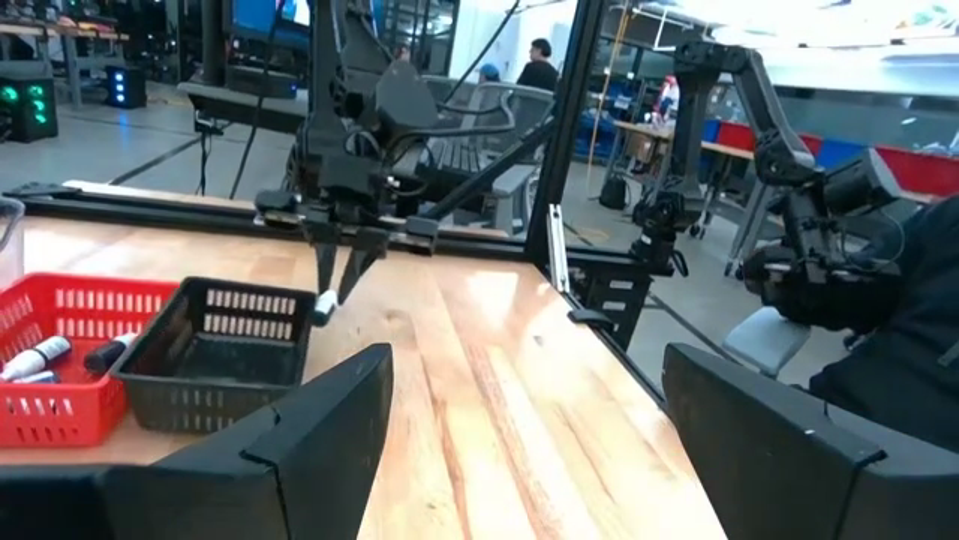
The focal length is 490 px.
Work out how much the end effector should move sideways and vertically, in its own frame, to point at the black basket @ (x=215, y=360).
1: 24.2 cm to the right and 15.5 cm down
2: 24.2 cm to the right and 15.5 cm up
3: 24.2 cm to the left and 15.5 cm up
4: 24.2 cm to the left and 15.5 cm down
4
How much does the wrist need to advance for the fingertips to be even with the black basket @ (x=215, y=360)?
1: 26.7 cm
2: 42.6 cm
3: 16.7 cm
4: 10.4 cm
1
